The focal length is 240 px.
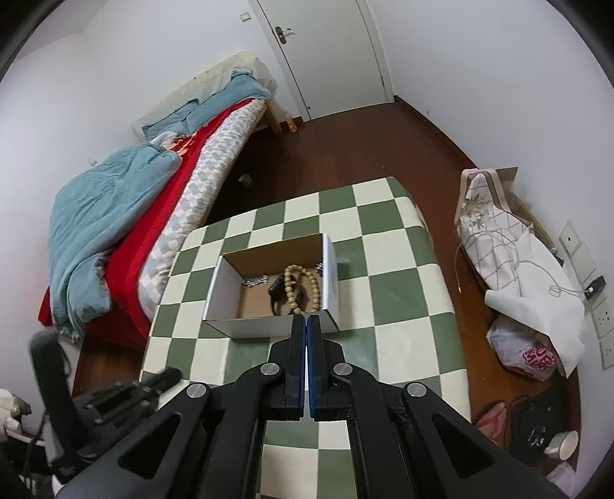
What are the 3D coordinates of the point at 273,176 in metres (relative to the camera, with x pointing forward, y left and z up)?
(1.558, 0.222, 0.585)

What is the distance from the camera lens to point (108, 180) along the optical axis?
0.86 m

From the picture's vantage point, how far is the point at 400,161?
1224 millimetres

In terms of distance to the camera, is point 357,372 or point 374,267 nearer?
point 357,372

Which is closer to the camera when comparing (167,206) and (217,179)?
(167,206)

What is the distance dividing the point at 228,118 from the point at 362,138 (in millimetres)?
947

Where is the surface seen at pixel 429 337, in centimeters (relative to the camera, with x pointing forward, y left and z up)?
(26.1, -15.9, -9.7)

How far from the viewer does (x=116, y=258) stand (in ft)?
1.94

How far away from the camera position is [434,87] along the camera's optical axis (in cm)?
96.8

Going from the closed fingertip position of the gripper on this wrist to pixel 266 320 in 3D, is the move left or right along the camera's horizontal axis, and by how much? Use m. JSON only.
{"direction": "left", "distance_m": 0.049}

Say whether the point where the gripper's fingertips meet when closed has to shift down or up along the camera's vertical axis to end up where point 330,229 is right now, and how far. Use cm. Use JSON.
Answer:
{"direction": "up", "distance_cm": 9.4}

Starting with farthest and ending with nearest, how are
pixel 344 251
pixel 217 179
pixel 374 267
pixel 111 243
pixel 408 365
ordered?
pixel 217 179 > pixel 111 243 > pixel 344 251 > pixel 374 267 > pixel 408 365

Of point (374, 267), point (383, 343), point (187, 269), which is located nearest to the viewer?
point (383, 343)

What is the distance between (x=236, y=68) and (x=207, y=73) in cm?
31.5

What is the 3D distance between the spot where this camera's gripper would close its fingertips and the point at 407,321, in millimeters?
210

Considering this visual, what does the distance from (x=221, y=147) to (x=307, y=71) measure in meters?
1.40

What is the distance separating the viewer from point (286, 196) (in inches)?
52.83

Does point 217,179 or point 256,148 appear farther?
point 256,148

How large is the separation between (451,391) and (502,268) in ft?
1.57

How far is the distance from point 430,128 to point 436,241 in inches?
40.17

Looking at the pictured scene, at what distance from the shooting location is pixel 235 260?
0.39 metres

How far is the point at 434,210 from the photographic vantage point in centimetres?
94.0

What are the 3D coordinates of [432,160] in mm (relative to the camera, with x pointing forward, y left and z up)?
(1154, -745, 591)

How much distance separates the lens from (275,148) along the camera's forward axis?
73.12 inches

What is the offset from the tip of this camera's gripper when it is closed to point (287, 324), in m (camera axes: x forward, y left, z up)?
(0.164, 0.024, -0.044)

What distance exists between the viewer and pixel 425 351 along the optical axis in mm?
252

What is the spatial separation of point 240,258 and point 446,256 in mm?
767
